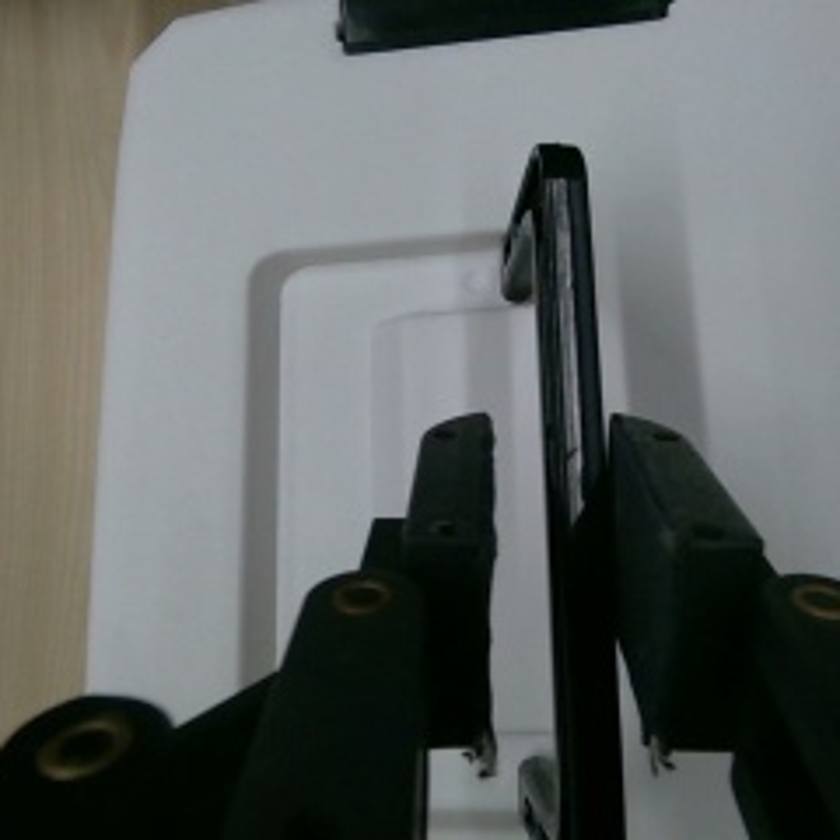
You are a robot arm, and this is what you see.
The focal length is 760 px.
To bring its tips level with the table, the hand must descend 7.0 inches.
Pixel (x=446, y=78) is 5.5 inches above the table.
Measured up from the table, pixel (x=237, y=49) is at 5.5 inches.
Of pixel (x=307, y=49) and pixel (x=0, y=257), pixel (x=0, y=257) is lower.
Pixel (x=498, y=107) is 5.5 inches above the table.
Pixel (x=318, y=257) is 5.5 inches above the table.
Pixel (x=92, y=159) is 0.0 inches above the table.
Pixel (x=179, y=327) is 5.6 inches above the table.
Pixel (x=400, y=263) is 5.5 inches above the table.
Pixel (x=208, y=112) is 5.5 inches above the table.
